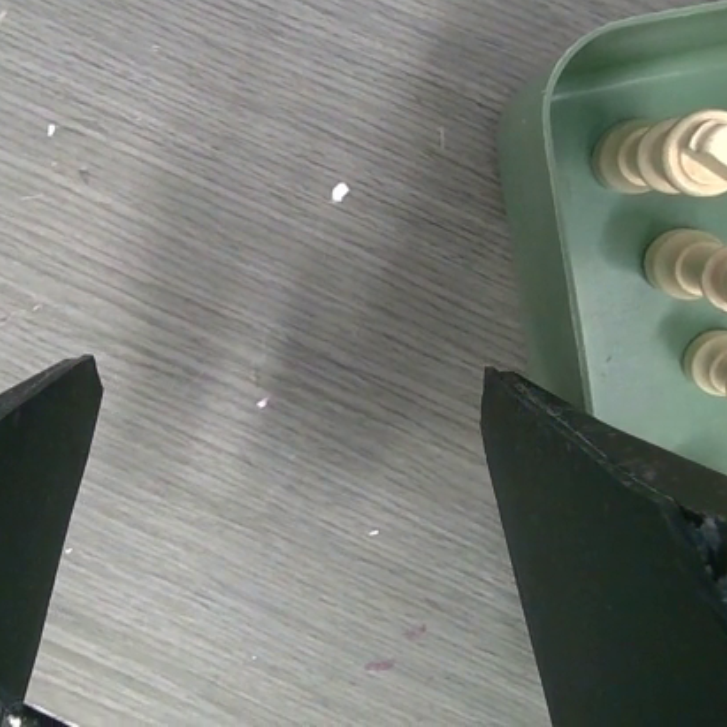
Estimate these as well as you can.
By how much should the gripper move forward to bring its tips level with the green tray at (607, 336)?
around 2.7 cm
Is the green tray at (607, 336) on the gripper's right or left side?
right
